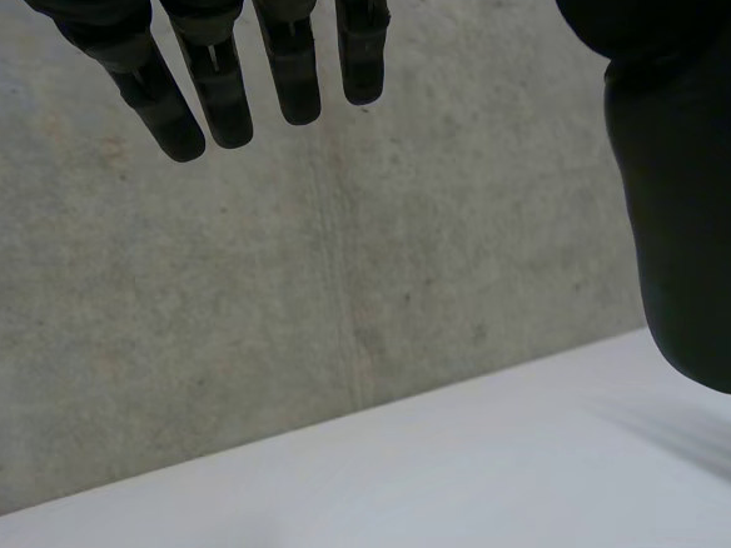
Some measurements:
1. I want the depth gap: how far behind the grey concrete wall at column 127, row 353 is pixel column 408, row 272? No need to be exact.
0.11 m
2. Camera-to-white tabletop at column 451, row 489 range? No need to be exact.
0.50 m
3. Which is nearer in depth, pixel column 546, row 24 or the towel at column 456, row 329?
No towel in this image
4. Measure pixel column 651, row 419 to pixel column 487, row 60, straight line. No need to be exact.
0.55 m
